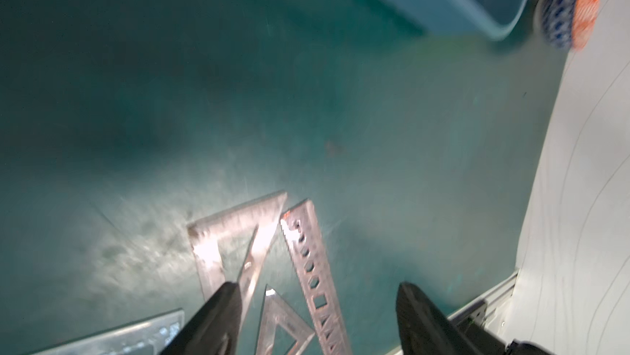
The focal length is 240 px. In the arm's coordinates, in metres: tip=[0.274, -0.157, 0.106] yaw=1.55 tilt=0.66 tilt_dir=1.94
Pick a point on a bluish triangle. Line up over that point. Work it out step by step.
Bluish triangle: at (87, 349)
Where the gripper would land: (241, 210)
Gap right in the image ~ -0.089 m
Gap up in the image ~ -0.055 m
Image right, in the arm's axes = (cos(yaw), sin(yaw)) = (cos(1.55), sin(1.55)) = (0.021, 1.000)
Image up, in the arm's axes = (-sin(yaw), cos(yaw)) = (-1.000, 0.021)
Move = gap right * image right + gap up * image up = -0.089 * (0.021, 1.000) + (-0.055) * (-1.000, 0.021) = (0.053, -0.090) m
Target = tip + move = (0.274, -0.157) + (0.053, -0.090) = (0.327, -0.247) m
Length of the move = sqrt(0.053**2 + (-0.090)**2) = 0.104 m
Lined up before the move (within 0.02 m)? 0.104 >= 0.02, so no
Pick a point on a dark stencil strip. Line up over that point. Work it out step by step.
Dark stencil strip: at (314, 281)
Where the gripper would land: (241, 210)
Gap right in the image ~ 0.061 m
Gap up in the image ~ -0.082 m
Image right, in the arm's axes = (cos(yaw), sin(yaw)) = (cos(1.55), sin(1.55)) = (0.021, 1.000)
Image up, in the arm's axes = (-sin(yaw), cos(yaw)) = (-1.000, 0.021)
Move = gap right * image right + gap up * image up = 0.061 * (0.021, 1.000) + (-0.082) * (-1.000, 0.021) = (0.083, 0.059) m
Target = tip + move = (0.274, -0.157) + (0.083, 0.059) = (0.357, -0.098) m
Length of the move = sqrt(0.083**2 + 0.059**2) = 0.102 m
Lined up before the move (within 0.02 m)? 0.102 >= 0.02, so no
